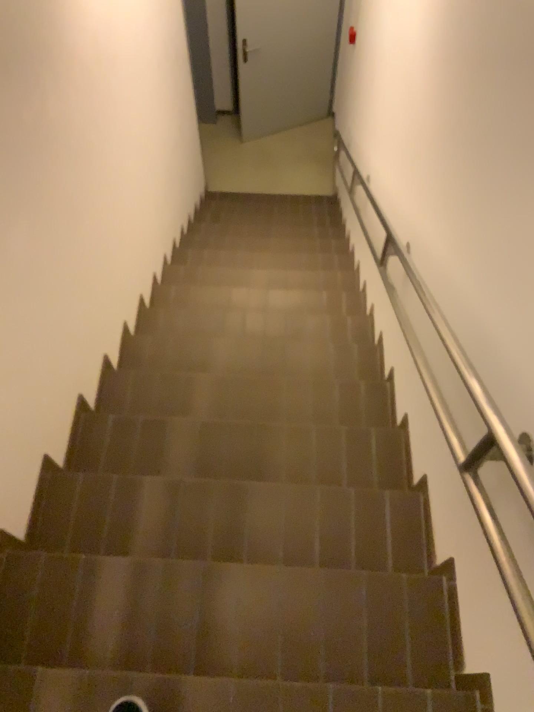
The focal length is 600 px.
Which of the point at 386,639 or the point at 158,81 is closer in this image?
the point at 386,639

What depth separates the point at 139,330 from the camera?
2924mm

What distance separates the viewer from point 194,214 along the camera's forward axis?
15.7 ft

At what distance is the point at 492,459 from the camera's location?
126 centimetres

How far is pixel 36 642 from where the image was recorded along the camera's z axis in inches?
58.3

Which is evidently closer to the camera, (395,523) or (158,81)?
(395,523)

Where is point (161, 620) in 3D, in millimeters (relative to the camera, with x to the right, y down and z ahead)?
(-263, 684, 1505)

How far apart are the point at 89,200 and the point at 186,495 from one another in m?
1.13

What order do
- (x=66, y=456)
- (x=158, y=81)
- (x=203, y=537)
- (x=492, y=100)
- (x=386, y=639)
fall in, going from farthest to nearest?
(x=158, y=81) → (x=66, y=456) → (x=203, y=537) → (x=386, y=639) → (x=492, y=100)

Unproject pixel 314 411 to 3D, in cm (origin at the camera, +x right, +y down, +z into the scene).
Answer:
(19, 25, 236)

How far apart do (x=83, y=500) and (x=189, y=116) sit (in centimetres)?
354

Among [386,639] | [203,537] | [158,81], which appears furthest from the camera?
[158,81]

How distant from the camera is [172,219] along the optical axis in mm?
3988

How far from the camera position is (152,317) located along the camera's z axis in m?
3.08

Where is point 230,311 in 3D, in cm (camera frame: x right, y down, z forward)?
(-19, -20, 317)

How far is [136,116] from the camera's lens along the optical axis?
9.55ft

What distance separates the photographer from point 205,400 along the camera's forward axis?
7.94ft

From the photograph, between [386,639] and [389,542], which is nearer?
[386,639]

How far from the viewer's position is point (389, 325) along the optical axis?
8.69 ft

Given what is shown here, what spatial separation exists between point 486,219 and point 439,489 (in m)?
0.74

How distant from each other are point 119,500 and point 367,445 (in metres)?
0.89

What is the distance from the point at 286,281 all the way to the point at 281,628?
92.4 inches

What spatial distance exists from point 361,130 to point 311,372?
1.79 metres
